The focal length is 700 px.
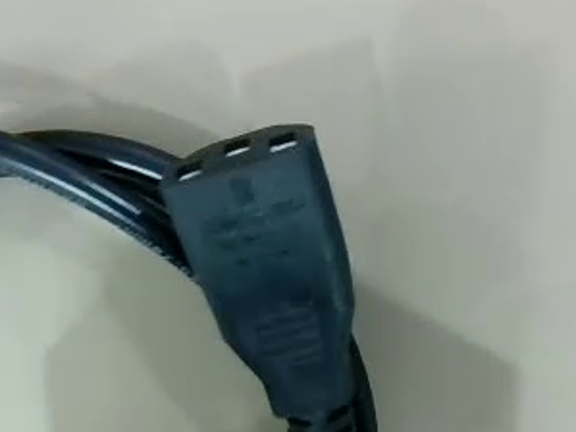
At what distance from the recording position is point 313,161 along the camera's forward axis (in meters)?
0.097

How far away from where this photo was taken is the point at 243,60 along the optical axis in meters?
0.125

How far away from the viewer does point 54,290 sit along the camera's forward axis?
13.4cm

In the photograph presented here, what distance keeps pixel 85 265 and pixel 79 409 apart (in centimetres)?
3.2

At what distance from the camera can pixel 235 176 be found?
0.312 ft

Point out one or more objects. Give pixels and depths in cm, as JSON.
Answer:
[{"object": "black plug", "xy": [266, 263], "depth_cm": 10.0}]

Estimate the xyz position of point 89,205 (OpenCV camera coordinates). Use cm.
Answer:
(-3.3, -0.2, 11.5)

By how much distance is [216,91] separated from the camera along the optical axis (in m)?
0.126

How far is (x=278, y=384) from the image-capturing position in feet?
0.358

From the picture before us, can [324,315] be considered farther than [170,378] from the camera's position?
No

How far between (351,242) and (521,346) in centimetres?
4.1

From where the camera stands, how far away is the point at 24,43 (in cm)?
12.5

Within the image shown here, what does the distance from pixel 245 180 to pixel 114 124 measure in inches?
1.73

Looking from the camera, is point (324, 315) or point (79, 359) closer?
point (324, 315)

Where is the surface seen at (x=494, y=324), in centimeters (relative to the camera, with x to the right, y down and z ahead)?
(4.1, 2.1, 13.4)

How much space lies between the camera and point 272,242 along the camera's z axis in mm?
99

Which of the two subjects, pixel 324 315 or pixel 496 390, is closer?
pixel 324 315

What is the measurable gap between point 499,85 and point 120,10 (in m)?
0.071
